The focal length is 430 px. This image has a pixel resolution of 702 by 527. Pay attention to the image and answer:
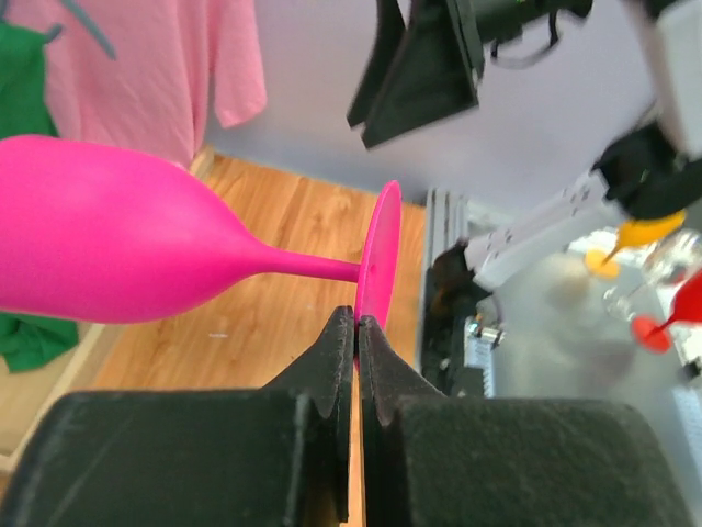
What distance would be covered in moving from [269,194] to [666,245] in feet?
2.515

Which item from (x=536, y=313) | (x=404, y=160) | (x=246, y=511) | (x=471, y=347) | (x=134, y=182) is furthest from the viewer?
(x=404, y=160)

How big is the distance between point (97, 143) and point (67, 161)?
62.9 centimetres

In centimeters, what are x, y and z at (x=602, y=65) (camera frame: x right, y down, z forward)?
(38.9, -32.1, 67.2)

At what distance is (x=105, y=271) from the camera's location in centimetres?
16.6

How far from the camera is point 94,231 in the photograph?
0.163m

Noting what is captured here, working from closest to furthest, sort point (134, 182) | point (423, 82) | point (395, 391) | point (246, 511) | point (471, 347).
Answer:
1. point (246, 511)
2. point (395, 391)
3. point (134, 182)
4. point (423, 82)
5. point (471, 347)

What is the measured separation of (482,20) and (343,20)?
452 millimetres

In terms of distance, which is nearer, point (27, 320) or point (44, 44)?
point (44, 44)

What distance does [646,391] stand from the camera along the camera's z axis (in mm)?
716

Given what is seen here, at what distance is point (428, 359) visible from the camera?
662mm

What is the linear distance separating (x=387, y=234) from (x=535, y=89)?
2.245 ft

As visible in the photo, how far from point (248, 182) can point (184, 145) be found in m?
0.135

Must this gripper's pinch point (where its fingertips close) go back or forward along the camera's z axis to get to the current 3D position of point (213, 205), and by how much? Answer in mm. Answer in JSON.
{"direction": "forward", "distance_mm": 31}

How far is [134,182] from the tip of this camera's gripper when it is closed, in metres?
0.105

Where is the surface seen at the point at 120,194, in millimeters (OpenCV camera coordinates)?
(-94, -29, 167)

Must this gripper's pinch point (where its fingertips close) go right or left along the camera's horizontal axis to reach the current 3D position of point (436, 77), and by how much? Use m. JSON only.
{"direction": "right", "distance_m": 0.052}

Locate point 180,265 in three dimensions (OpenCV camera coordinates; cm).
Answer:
(-7.0, -0.1, 17.0)

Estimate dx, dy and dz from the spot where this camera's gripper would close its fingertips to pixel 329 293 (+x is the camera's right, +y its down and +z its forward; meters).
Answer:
(-0.046, 0.025, 0.558)

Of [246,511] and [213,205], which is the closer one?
[246,511]

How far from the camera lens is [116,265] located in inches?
6.51

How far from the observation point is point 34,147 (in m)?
0.173

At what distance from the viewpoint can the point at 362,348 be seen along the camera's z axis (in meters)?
0.109

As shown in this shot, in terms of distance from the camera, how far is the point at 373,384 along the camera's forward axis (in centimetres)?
8.5

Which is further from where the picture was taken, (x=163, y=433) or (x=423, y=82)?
(x=423, y=82)

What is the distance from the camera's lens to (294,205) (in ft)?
2.662

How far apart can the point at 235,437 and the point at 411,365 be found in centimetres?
64.9
